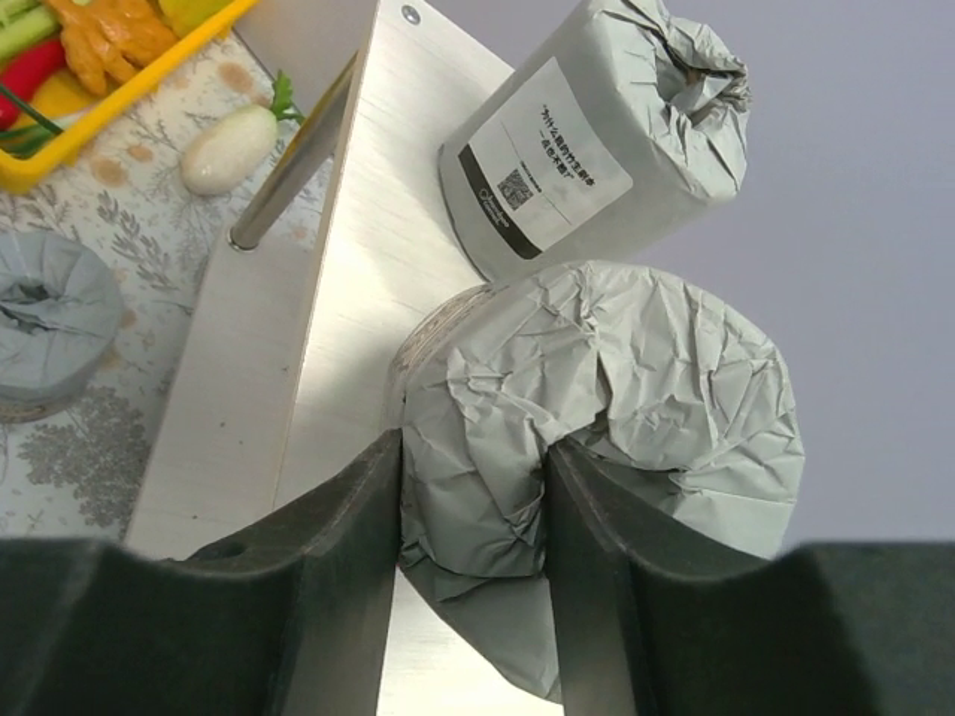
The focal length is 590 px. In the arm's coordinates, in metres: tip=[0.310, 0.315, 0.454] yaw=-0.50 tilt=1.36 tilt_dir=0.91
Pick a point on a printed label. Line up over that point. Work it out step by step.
Printed label: at (539, 170)
Where the gripper would land: (472, 439)
Error right in the picture ≈ 0.051 m
Error up in the picture ≈ 0.135 m
Picture right, in the arm's axes = (cos(yaw), sin(yaw)) = (cos(-0.50), sin(-0.50)) = (0.878, -0.479)
Picture up, in the arm's axes = (-sin(yaw), cos(yaw)) = (0.479, 0.878)
Move = error right × picture right + error up × picture up = 0.051 × (0.878, -0.479) + 0.135 × (0.479, 0.878) = (0.109, 0.094) m
Goal = tip + move = (0.310, 0.315) + (0.109, 0.094) = (0.419, 0.409) m
Length of the move = √(0.109² + 0.094²) = 0.144 m
Already lined up (within 0.02 m)? 0.144 ≥ 0.02, so no
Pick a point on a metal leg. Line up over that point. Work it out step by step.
Metal leg: at (314, 145)
Where the gripper would land: (472, 439)
Error right in the picture ≈ 0.008 m, ignoring height (the point only appears left of the landing spot because of the viewpoint)
Error up in the picture ≈ 0.267 m
Picture right, in the arm's axes = (cos(yaw), sin(yaw)) = (cos(-0.50), sin(-0.50)) = (0.878, -0.479)
Picture up, in the arm's axes = (-sin(yaw), cos(yaw)) = (0.479, 0.878)
Move = error right × picture right + error up × picture up = 0.008 × (0.878, -0.479) + 0.267 × (0.479, 0.878) = (0.135, 0.231) m
Goal = tip + move = (0.310, 0.315) + (0.135, 0.231) = (0.445, 0.546) m
Length of the move = √(0.135² + 0.231²) = 0.268 m
Already lined up (within 0.02 m)? 0.268 ≥ 0.02, so no
